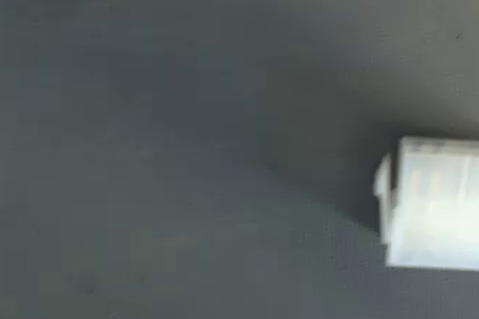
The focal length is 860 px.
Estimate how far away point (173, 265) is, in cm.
18.8
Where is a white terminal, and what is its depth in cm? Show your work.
Pixel: (451, 211)
Endpoints: (449, 268), (456, 141)
Apparent size = √((456 − 449)² + (268 − 141)²) = 127 px
Real size ≈ 2.6 cm
Depth = focal length × real size / apparent size = 860 × 2.6 / 127 = 17.6 cm
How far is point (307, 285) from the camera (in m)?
0.190
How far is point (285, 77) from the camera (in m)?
0.172
